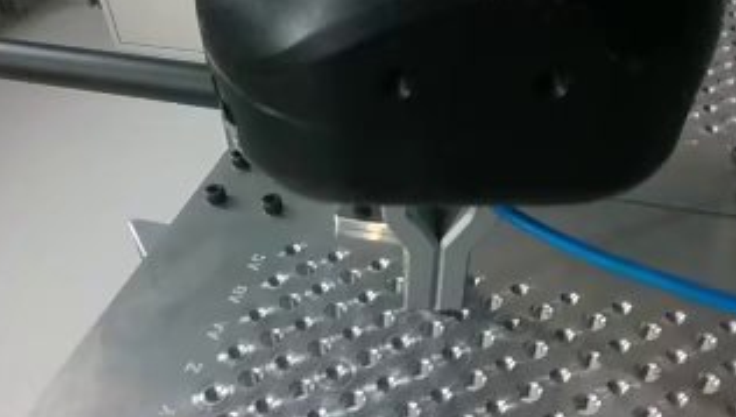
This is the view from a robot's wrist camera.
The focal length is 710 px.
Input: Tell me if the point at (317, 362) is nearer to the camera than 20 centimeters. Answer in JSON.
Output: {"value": false}
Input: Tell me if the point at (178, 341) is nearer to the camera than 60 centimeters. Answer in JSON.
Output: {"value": true}
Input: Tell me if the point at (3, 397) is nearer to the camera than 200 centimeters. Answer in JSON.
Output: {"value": true}
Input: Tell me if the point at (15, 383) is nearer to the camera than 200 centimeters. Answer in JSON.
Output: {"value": true}
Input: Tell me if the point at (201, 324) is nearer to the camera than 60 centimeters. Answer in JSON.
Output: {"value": true}
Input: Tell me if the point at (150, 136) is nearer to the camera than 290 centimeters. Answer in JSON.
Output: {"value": true}
